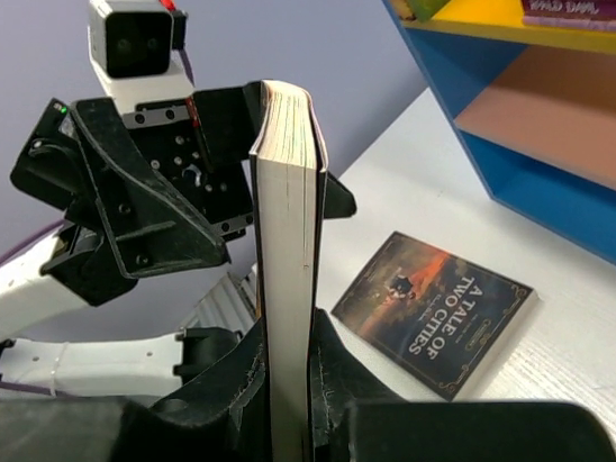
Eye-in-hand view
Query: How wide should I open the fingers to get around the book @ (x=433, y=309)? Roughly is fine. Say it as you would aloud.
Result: Six inches
